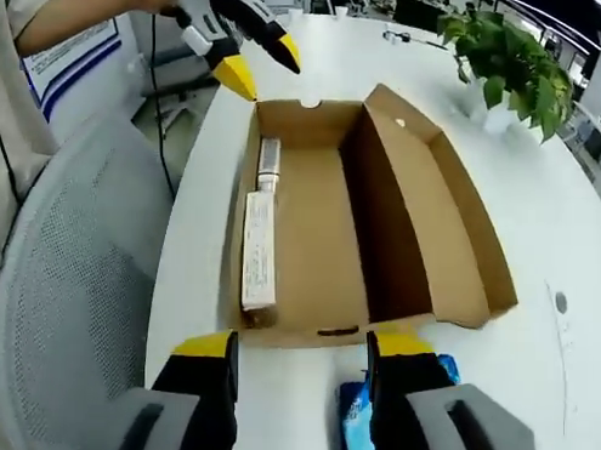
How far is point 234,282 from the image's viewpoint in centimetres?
20.0

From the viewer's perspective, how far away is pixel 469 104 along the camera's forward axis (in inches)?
19.09

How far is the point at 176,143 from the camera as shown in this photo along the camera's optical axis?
156.6 centimetres

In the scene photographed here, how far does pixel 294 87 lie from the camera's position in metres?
0.516

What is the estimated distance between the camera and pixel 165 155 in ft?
4.952

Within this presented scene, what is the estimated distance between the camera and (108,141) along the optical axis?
0.804 ft

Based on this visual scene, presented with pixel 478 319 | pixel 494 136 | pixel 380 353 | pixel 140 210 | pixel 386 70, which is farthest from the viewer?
pixel 386 70

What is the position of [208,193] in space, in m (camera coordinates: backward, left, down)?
(-0.341, 0.129, -0.044)

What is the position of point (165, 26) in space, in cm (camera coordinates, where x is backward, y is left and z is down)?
(-119.6, 95.1, -139.1)

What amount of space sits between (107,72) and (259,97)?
1.718 metres

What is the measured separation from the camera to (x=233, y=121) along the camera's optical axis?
439mm

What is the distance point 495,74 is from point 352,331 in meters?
0.545

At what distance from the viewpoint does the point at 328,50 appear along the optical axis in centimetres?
69.3

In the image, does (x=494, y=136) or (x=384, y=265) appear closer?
(x=384, y=265)

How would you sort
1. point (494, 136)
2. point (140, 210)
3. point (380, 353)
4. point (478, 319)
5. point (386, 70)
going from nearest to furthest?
point (380, 353) < point (478, 319) < point (140, 210) < point (494, 136) < point (386, 70)

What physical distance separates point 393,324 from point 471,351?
0.531 feet

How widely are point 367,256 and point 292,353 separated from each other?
0.138 meters

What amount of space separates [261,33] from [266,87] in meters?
0.317

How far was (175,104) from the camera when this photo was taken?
5.558 feet

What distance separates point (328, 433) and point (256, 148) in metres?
0.347

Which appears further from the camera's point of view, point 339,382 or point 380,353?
point 339,382

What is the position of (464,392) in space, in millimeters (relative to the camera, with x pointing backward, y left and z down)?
(-51, -47, 49)
